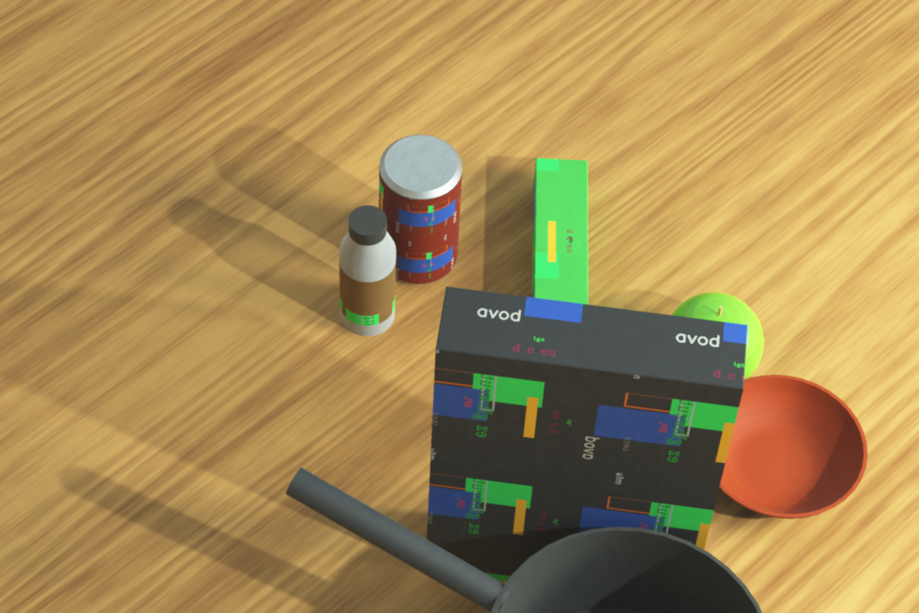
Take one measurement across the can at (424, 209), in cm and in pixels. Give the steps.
Actual size ≈ 6.2 cm
Edges: (382, 209), (459, 209)
Size in the image = 459 - 382 = 77 px
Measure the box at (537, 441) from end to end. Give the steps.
Actual size ≈ 20.2 cm
Edges: (432, 428), (724, 465)
Size in the image = sqrt((724 - 432)^2 + (465 - 428)^2) = 294 px
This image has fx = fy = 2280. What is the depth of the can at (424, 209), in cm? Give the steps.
Distance from the camera = focal length * actual size / size in the image = 2280 * 6.2 / 77 = 183.6 cm
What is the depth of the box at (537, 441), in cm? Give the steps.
Distance from the camera = focal length * actual size / size in the image = 2280 * 20.2 / 294 = 156.7 cm
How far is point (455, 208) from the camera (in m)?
1.826
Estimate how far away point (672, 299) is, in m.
1.887
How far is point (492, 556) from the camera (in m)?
1.698
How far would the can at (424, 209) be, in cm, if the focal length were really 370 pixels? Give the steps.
Distance from the camera = focal length * actual size / size in the image = 370 * 6.2 / 77 = 29.8 cm
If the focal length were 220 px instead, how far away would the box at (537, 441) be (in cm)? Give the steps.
Distance from the camera = focal length * actual size / size in the image = 220 * 20.2 / 294 = 15.1 cm
